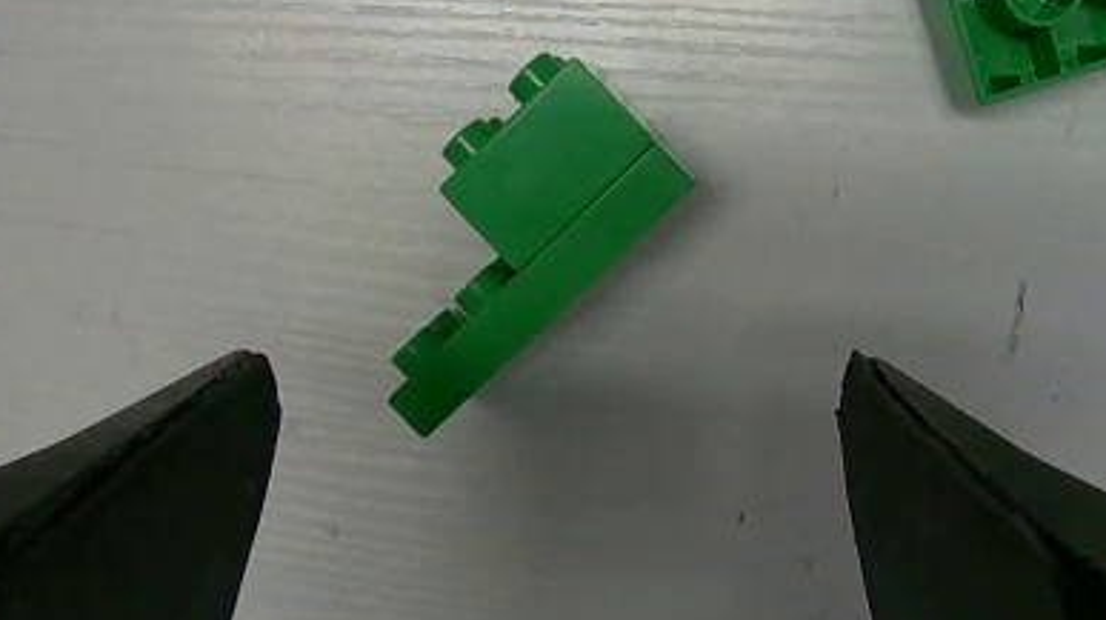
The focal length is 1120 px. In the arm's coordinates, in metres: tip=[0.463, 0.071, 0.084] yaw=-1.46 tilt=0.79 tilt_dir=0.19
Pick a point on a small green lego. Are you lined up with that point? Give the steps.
Small green lego: at (561, 184)
Going straight down, the gripper lands at: (599, 311)
Gap right in the picture ≈ -0.003 m
Gap up in the picture ≈ 0.026 m
Picture right, in the arm's axes = (cos(yaw), sin(yaw)) = (cos(-1.46), sin(-1.46)) = (0.111, -0.994)
Picture up, in the arm's axes = (-sin(yaw), cos(yaw)) = (0.994, 0.111)
Move = gap right · picture right + gap up · picture up = -0.003 · (0.111, -0.994) + 0.026 · (0.994, 0.111) = (0.026, 0.006) m
Goal = tip + move = (0.463, 0.071) + (0.026, 0.006) = (0.489, 0.077) m
Length of the move = √(0.026² + 0.006²) = 0.027 m
Lined up (within 0.02 m)? 0.027 ≥ 0.02, so no
